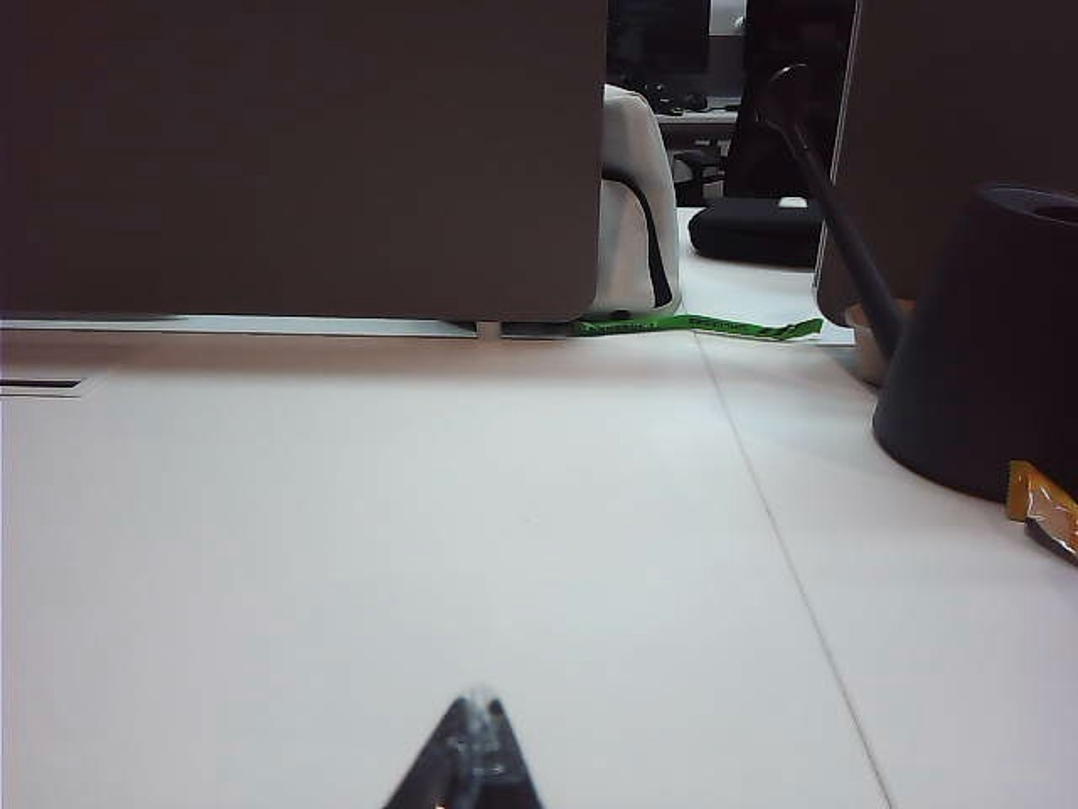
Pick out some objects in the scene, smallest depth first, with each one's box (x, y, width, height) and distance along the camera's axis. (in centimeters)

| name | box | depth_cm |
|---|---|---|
| orange snack wrapper | [1006, 460, 72, 103] | 43.9 |
| black conical container | [873, 184, 205, 317] | 46.3 |
| dark desk divider panel | [817, 0, 261, 320] | 63.0 |
| beige bowl | [844, 298, 71, 88] | 64.9 |
| dark desk divider panel | [0, 0, 605, 320] | 66.1 |
| light grey backpack | [586, 86, 94, 234] | 76.7 |
| green lanyard | [569, 313, 255, 27] | 78.3 |
| black pouch | [689, 197, 133, 71] | 102.3 |

